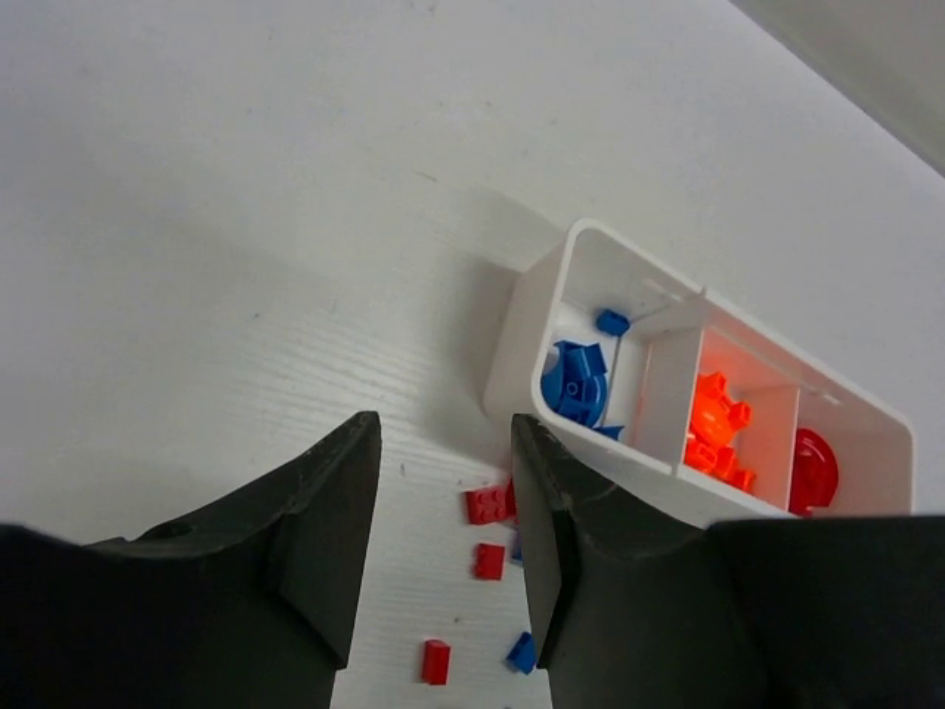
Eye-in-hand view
The lateral shift required before the jaws line up with the small blue brick at pixel x=612, y=324 is 8.2cm right.
The forward offset of the small blue brick at pixel x=612, y=324 from the gripper's fingertips along the gripper's axis is 13.9cm.
